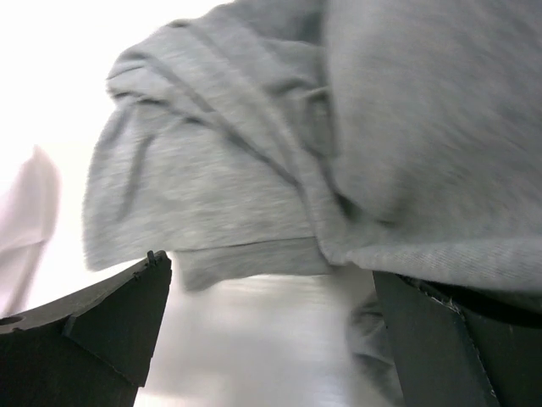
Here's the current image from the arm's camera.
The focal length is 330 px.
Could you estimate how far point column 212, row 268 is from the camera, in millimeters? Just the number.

210

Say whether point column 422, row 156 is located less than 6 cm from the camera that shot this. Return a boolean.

False

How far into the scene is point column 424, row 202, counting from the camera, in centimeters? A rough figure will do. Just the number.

13

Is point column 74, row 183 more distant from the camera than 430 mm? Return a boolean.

False

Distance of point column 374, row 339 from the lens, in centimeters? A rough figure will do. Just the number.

20

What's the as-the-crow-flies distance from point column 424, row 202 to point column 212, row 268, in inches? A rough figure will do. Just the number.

5

